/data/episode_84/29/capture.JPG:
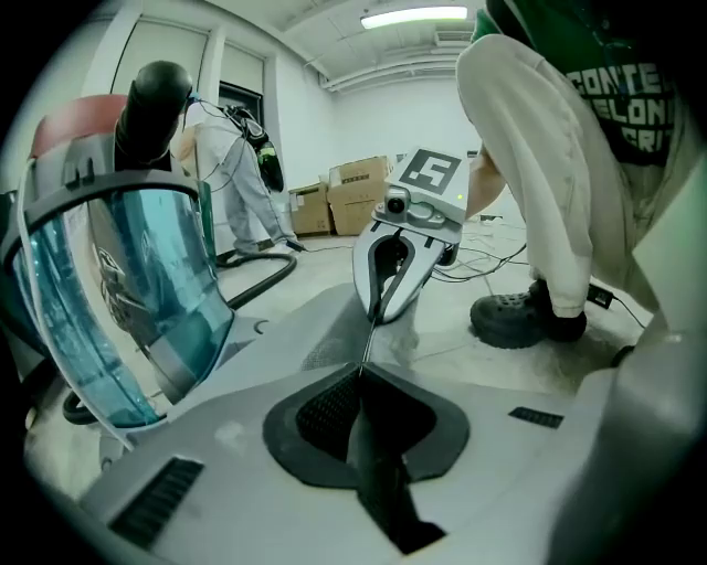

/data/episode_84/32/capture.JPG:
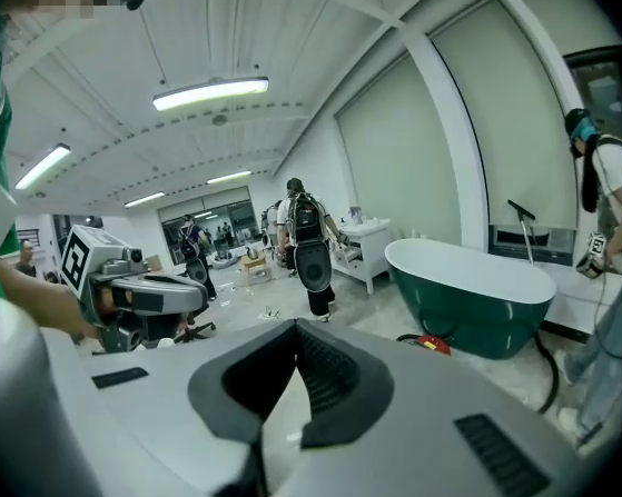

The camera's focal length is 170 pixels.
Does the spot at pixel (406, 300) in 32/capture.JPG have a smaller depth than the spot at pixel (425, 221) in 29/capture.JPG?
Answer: No.
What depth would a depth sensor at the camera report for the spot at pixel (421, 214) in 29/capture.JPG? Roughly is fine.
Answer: 6 inches.
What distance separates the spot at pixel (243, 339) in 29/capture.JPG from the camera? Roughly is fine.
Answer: 8 inches.
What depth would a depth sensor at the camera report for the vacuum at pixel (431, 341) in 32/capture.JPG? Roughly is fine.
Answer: 26 inches.
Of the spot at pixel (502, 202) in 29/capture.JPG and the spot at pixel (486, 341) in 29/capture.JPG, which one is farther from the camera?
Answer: The spot at pixel (502, 202) in 29/capture.JPG.
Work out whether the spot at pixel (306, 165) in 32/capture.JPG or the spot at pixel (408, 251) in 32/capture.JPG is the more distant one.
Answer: The spot at pixel (306, 165) in 32/capture.JPG.
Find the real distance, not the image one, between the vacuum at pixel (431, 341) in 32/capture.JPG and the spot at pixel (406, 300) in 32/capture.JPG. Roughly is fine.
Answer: 23 inches.
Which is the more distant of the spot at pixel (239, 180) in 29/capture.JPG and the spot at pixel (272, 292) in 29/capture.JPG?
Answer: The spot at pixel (239, 180) in 29/capture.JPG.
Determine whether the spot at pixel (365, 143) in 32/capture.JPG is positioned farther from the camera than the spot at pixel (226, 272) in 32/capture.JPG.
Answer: No.
